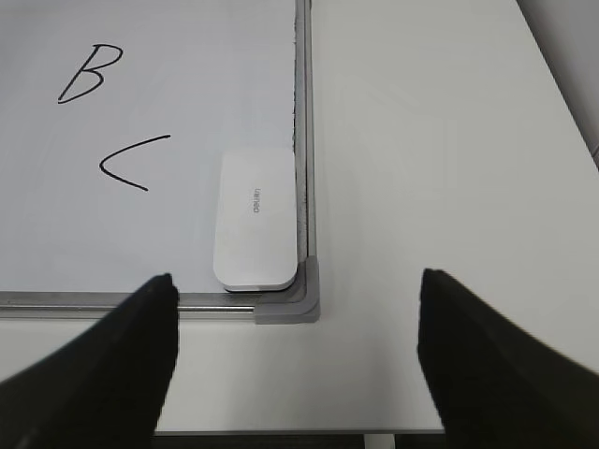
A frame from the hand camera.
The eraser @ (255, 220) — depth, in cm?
approx. 35.5 centimetres
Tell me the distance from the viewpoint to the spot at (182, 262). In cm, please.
approx. 36.1 centimetres
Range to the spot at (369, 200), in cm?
approx. 40.3 centimetres
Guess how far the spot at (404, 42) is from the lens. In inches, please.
approx. 20.8 inches
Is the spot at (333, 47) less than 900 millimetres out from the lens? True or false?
true
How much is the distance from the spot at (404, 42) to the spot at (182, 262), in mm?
approx. 356 millimetres
